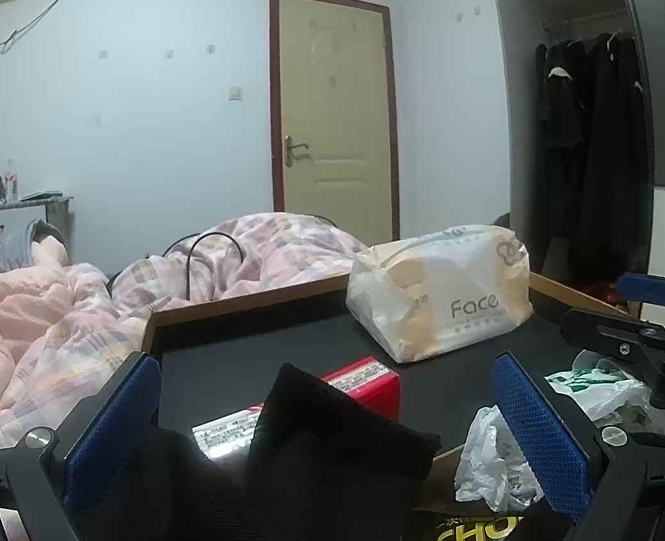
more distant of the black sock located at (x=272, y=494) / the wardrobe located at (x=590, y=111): the wardrobe
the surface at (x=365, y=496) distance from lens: 5.3 inches
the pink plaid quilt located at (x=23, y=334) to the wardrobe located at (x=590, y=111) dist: 60.3 inches
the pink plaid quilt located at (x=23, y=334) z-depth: 14.3 inches
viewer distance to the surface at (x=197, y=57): 76.4 inches
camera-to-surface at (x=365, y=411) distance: 5.8 inches
